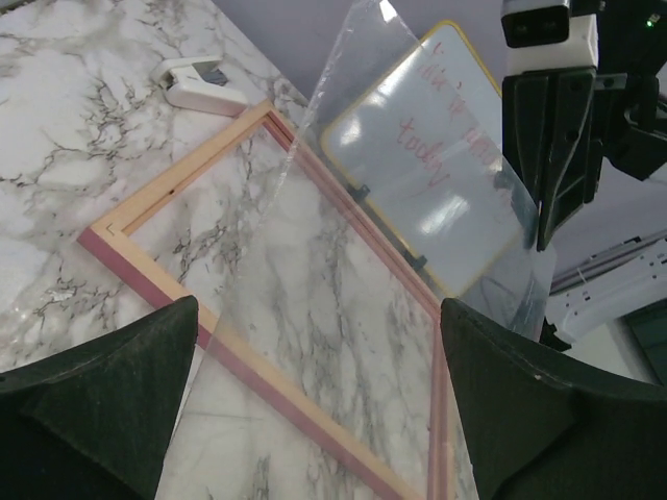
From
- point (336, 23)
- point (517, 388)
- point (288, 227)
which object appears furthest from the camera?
point (336, 23)

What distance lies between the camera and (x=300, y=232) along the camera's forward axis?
0.488 metres

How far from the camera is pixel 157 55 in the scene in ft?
1.434

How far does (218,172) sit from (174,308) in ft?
1.050

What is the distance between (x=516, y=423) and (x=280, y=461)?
276 mm

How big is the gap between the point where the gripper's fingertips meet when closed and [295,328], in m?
0.262

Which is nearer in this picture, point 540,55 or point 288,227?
point 540,55

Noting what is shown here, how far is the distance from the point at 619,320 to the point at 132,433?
2.556 m

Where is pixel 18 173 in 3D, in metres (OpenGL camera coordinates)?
(-0.211, 0.054, -0.268)

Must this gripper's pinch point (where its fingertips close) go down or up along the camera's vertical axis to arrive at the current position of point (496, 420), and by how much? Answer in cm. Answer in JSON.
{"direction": "down", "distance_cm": 2.1}

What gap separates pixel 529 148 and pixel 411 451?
347 mm

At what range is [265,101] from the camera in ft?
1.741

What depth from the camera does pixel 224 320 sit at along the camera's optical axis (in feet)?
1.105

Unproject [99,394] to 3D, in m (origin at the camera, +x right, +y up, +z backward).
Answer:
(-0.051, -0.030, -0.087)

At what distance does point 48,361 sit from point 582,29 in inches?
12.07

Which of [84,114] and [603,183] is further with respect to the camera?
[603,183]

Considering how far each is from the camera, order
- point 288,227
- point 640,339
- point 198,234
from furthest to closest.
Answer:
1. point 640,339
2. point 288,227
3. point 198,234

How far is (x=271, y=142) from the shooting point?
534 mm

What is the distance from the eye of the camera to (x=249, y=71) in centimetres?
57.6

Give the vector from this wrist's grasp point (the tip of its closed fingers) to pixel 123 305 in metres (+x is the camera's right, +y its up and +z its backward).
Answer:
(-0.141, -0.016, -0.132)

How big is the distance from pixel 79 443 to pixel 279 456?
0.269 metres

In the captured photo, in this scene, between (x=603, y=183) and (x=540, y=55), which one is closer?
(x=540, y=55)

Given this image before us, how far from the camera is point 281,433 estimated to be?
33.2 cm

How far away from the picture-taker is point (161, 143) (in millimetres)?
380

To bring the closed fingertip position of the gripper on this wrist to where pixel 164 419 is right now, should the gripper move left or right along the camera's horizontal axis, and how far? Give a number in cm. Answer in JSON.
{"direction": "left", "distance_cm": 4.4}

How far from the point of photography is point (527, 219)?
272mm

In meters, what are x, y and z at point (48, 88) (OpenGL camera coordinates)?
(-0.226, 0.131, -0.316)
